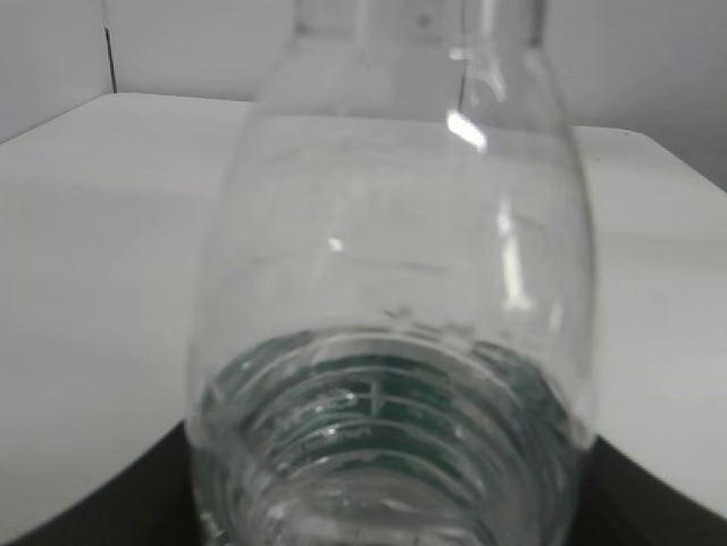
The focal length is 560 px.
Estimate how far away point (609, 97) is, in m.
0.61
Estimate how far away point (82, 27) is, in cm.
57.2
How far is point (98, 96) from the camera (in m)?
0.61
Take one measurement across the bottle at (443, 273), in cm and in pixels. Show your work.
Actual size ≈ 22.8 cm
Edges: (201, 273), (592, 273)
Size in the image = 592 - 201 = 391 px
